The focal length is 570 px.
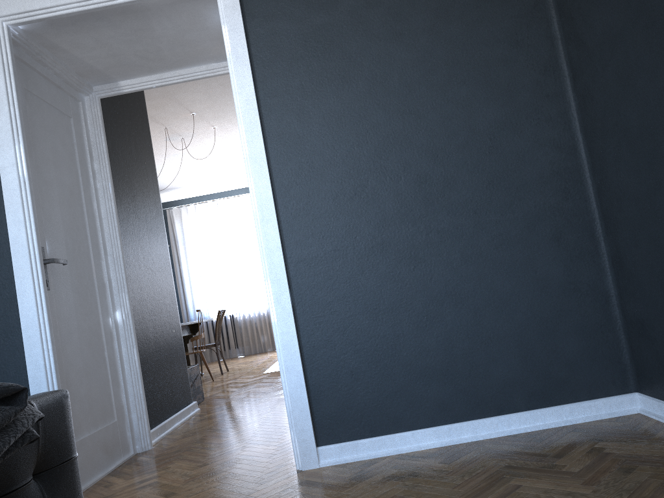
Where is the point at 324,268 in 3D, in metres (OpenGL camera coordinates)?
(-0.03, -0.04, -2.49)

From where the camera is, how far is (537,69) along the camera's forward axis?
251 cm

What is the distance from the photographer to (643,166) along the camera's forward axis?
6.71ft

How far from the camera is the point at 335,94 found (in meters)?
2.54

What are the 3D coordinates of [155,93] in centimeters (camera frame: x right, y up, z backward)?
(-175, 163, -570)

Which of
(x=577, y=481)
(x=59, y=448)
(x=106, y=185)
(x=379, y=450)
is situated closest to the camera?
(x=59, y=448)

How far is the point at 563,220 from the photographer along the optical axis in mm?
2466

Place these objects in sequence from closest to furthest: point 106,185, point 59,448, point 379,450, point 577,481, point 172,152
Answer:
point 59,448 < point 577,481 < point 379,450 < point 106,185 < point 172,152

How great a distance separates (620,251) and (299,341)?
137 cm

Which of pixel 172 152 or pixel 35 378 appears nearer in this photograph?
pixel 35 378

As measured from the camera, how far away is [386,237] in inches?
98.0

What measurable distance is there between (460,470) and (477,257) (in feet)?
2.89

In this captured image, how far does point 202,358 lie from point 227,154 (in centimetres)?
308

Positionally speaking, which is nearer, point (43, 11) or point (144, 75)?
point (43, 11)

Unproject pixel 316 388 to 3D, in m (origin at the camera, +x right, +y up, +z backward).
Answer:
(-0.07, -0.56, -2.46)

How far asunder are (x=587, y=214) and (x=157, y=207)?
326 cm

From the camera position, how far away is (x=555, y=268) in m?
2.45

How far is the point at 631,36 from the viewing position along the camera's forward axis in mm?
1974

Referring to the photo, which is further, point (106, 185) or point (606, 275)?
point (106, 185)

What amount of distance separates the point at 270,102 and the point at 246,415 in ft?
7.60

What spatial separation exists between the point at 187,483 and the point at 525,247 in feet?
5.89

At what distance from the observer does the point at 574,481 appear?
5.82 feet

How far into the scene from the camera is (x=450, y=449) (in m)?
2.34
